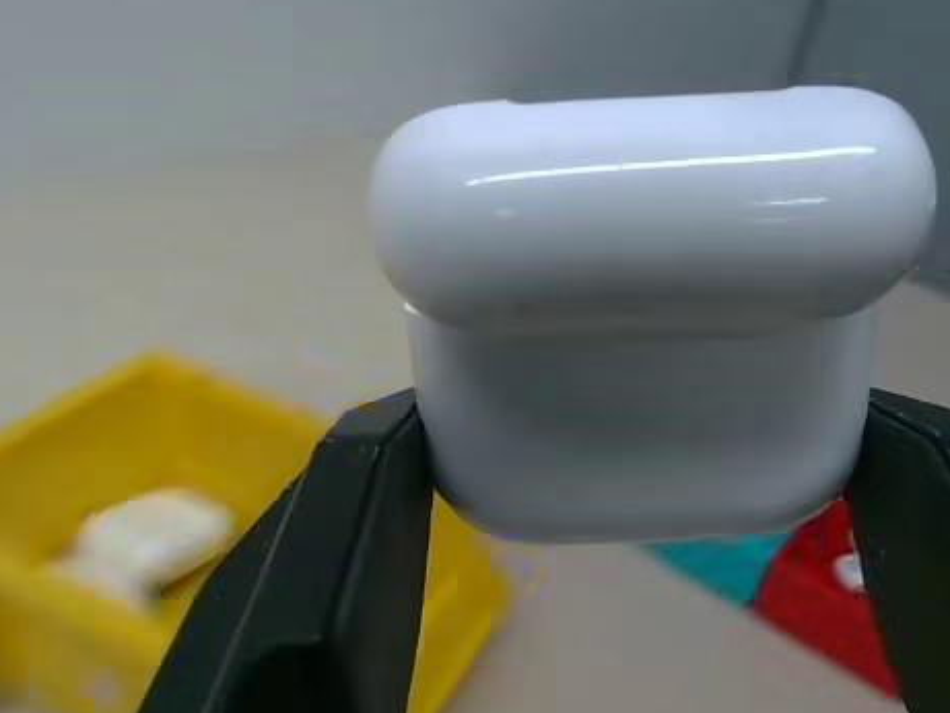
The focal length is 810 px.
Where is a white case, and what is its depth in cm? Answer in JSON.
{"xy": [650, 308], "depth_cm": 7.2}
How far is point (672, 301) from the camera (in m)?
0.071
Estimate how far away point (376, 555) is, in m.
0.069
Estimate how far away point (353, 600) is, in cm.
6.3
